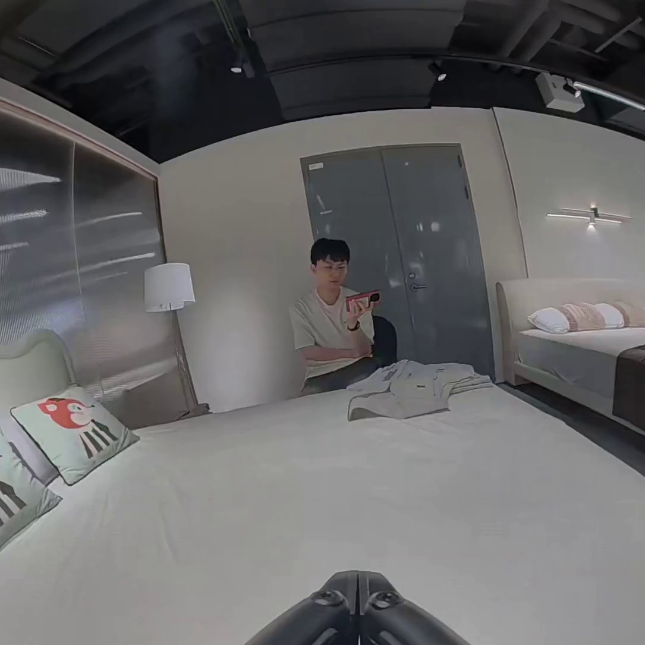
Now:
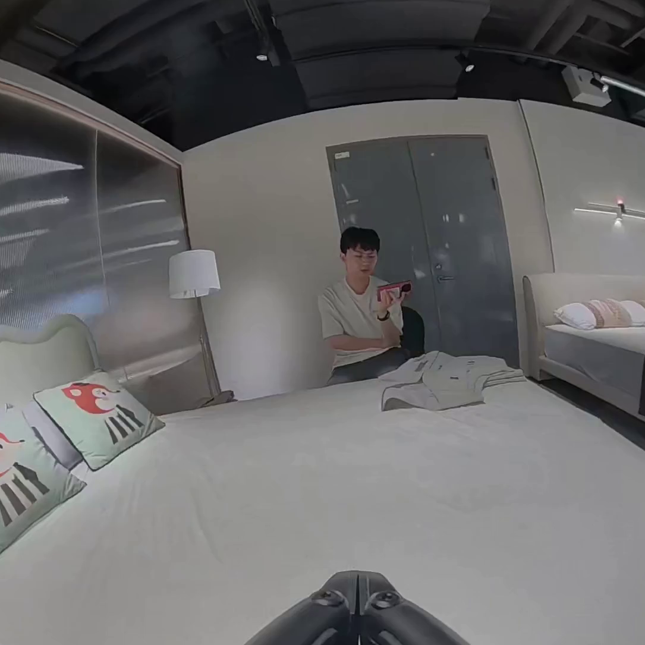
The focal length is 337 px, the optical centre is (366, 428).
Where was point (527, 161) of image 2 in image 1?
[500, 168]
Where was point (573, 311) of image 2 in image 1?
[546, 315]
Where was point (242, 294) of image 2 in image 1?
[217, 306]
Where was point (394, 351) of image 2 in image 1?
[365, 361]
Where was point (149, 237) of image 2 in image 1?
[125, 249]
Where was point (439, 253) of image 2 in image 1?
[413, 262]
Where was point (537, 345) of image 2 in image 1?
[511, 350]
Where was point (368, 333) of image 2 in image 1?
[339, 343]
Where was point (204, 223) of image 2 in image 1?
[179, 235]
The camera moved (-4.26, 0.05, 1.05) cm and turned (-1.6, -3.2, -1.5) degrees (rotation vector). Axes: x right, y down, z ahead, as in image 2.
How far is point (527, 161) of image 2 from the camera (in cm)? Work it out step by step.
Match in image 1: (500, 168)
Lens distortion: too large to triangulate
Estimated depth ≈ 222.9 cm
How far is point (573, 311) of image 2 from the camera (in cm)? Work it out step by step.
Match in image 1: (546, 315)
Lens distortion: too large to triangulate
Estimated depth ≈ 227.9 cm
